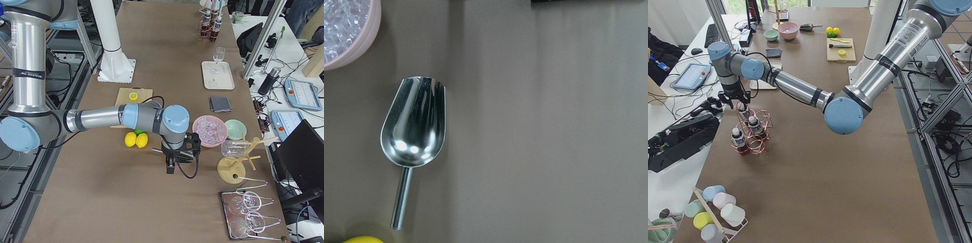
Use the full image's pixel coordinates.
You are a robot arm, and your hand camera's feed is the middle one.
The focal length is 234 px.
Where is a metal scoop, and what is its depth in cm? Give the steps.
Position in the image: (415, 126)
Opposite edges: (380, 140), (430, 160)
Size in pixels = sqrt((430 - 380)**2 + (160 - 140)**2) = 54 px
Actual size ~ 8.3 cm
Distance from the camera = focal length * actual size / size in pixels = 234 * 8.3 / 54 = 36.0 cm
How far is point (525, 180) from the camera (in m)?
0.404
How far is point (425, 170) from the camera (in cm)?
40.3
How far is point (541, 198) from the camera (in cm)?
40.6
